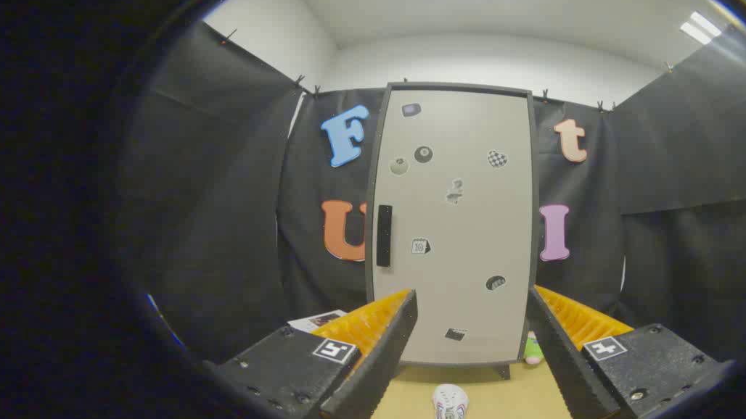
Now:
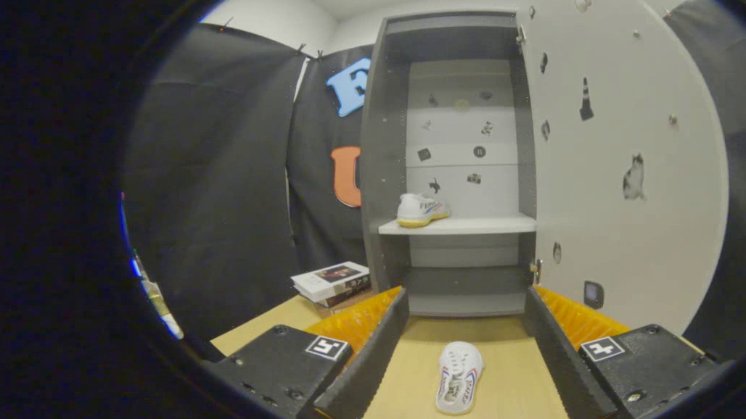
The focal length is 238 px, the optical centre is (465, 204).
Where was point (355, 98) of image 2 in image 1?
[349, 150]
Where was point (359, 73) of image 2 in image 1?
[354, 122]
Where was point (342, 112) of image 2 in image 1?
[334, 162]
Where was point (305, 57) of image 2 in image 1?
[302, 91]
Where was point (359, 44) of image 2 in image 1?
[358, 86]
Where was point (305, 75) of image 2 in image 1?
[300, 112]
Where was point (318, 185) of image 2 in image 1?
[308, 233]
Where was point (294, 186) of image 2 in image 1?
[285, 228]
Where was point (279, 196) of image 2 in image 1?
[270, 234]
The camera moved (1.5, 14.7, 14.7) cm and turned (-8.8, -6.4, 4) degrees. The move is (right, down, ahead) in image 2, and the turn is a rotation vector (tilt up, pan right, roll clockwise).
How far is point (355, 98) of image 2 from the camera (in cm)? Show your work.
Match in image 1: (349, 150)
Lens distortion: too large to triangulate
Depth by eye: about 96.5 cm
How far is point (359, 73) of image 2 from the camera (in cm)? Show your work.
Match in image 1: (354, 122)
Lens distortion: too large to triangulate
Depth by eye: about 96.0 cm
